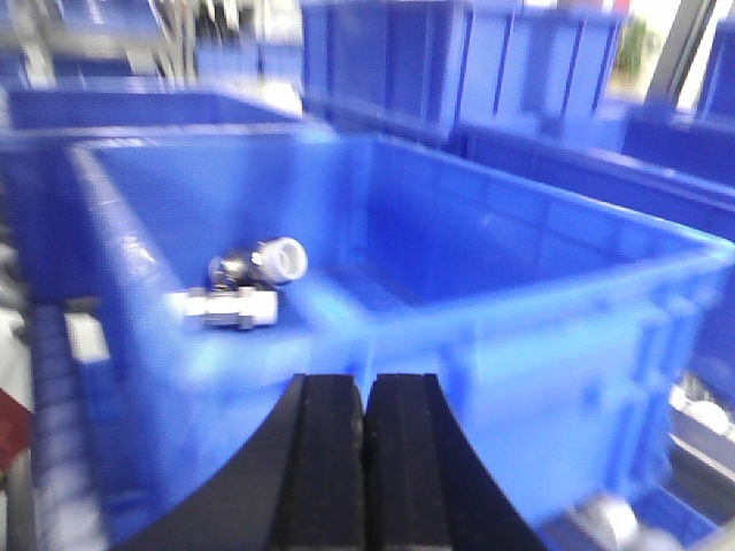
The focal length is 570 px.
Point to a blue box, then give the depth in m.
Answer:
(540, 346), 0.262 m

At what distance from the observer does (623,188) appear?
528 mm

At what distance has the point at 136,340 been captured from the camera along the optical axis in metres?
0.243

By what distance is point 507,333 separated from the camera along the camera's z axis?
248 mm

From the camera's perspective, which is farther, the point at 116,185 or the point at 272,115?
the point at 272,115

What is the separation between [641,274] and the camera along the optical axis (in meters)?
0.281

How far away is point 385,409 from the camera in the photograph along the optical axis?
0.094 meters

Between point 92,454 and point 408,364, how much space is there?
0.272 m

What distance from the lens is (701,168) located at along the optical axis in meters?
0.738

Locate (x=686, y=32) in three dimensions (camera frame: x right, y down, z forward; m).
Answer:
(0.621, -0.410, 1.061)

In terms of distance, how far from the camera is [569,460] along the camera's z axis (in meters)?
0.317

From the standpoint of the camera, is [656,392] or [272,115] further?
[272,115]

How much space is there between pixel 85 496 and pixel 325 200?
381mm

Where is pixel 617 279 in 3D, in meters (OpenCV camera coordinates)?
(0.126, 0.014, 0.273)

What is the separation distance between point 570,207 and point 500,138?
287 mm

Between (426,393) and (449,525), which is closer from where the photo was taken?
(449,525)

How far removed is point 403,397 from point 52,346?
0.498 m

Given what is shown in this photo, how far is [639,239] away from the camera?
37.1 cm
